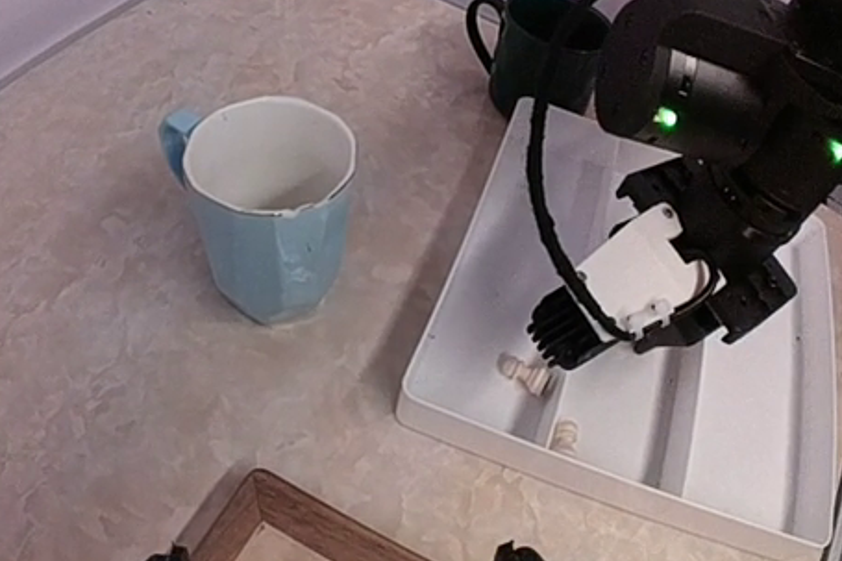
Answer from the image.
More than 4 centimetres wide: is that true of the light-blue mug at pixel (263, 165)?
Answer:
Yep.
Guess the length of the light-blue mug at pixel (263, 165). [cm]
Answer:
12.1 centimetres.
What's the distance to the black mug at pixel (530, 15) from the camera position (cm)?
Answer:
48.1 centimetres.
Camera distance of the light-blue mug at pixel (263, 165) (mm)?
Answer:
354 millimetres.
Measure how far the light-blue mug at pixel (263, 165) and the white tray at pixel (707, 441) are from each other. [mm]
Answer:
310 millimetres.
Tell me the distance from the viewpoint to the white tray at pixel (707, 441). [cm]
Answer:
34.1 centimetres.
